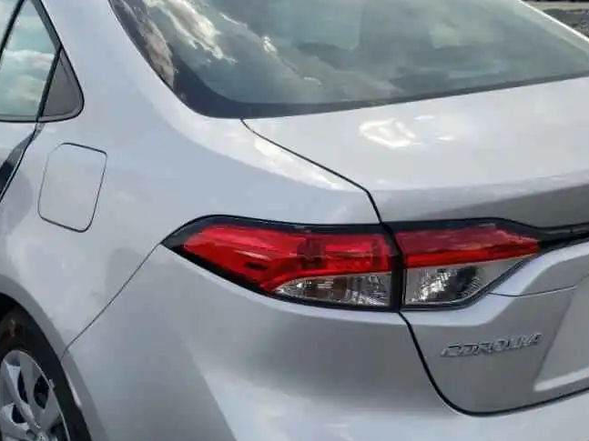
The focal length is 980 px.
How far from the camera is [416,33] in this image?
2690mm

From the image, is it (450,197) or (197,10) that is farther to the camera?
(197,10)

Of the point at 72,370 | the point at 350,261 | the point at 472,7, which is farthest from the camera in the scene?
the point at 472,7

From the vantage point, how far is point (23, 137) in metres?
2.47

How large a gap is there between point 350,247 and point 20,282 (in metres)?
0.94

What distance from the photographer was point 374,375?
1778mm

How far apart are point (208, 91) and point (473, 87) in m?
0.66

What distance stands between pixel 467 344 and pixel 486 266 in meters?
0.15

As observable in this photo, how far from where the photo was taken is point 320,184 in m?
1.80

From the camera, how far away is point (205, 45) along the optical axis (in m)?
2.37

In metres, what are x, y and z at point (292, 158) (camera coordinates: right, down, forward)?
(0.00, -0.12, 1.90)

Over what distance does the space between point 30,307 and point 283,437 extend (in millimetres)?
806

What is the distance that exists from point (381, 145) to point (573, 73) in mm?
910

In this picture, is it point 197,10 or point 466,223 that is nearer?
point 466,223

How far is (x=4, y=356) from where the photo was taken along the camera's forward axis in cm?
252

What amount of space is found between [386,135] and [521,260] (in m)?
0.40

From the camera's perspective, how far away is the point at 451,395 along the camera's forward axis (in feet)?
5.92

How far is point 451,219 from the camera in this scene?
1779 millimetres

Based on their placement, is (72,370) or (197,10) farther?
(197,10)

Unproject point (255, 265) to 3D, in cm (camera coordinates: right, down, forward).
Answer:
(-7, 8, 180)

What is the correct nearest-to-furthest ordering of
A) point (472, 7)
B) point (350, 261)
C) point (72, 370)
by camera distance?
point (350, 261)
point (72, 370)
point (472, 7)

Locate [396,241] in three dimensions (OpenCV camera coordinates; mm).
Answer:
(182, 38, 1758)

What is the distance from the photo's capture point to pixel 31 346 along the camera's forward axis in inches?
92.1
